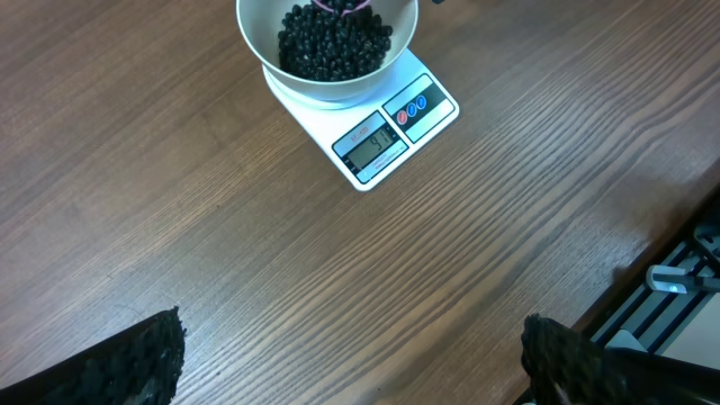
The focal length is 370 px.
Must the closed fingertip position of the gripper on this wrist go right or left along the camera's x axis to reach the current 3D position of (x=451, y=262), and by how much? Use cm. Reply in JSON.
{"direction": "right", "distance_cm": 9.7}

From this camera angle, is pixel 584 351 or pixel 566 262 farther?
pixel 566 262

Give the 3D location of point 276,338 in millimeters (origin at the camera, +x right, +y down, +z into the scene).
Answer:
(-87, 136, 368)

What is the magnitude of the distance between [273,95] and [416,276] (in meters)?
0.260

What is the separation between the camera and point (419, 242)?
39.5cm

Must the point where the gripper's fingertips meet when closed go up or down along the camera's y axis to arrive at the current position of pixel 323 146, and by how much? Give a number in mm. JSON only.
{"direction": "up", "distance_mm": 94}

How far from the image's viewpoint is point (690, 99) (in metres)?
0.446

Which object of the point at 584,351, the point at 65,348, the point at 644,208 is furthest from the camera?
the point at 644,208

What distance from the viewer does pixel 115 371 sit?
0.071m

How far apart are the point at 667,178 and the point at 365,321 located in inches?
15.34

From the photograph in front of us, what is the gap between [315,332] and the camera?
37.1cm

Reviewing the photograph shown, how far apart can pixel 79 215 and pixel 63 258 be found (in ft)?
0.151

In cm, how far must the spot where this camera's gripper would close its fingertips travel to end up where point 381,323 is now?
29.6

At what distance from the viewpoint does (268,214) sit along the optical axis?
0.393 meters

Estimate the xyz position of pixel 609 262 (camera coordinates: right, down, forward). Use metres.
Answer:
(0.274, 0.065, 0.401)

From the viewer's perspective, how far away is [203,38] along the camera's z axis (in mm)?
432

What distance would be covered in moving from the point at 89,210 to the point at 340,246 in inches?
10.65

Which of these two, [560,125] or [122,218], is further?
[560,125]

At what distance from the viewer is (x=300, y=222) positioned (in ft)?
1.290

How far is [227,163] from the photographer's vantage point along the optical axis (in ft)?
1.320

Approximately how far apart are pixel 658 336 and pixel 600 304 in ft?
0.210

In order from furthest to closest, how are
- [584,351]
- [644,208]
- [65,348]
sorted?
1. [644,208]
2. [65,348]
3. [584,351]

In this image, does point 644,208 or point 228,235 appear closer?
point 228,235

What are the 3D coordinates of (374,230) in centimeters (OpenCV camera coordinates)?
(1.3, 2.8, 39.5)

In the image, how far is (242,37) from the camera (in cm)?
43.4

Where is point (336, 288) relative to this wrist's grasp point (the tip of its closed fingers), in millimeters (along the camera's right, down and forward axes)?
(-25, 55, 286)

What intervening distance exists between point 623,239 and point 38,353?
624 mm
